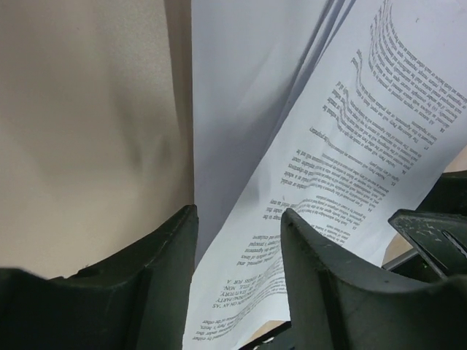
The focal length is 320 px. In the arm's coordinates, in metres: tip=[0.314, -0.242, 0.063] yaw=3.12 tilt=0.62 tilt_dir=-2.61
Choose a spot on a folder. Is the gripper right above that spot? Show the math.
Folder: pixel (31, 109)
Where the gripper would land: (195, 172)
Offset right in the image ≈ -0.068 m
Offset up in the image ≈ 0.051 m
Image right, in the arm's axes = (cos(yaw), sin(yaw)) = (cos(3.12), sin(3.12)) = (-1.000, 0.022)
Image up, in the arm's axes = (-sin(yaw), cos(yaw)) = (-0.022, -1.000)
Move = offset right × image right + offset up × image up = -0.068 × (-1.000, 0.022) + 0.051 × (-0.022, -1.000) = (0.067, -0.052) m
New position = tip + move = (0.314, -0.242) + (0.067, -0.052) = (0.381, -0.294) m
Distance to move = √(0.067² + (-0.052)²) = 0.085 m
Lined up (within 0.02 m)? 0.085 ≥ 0.02, so no
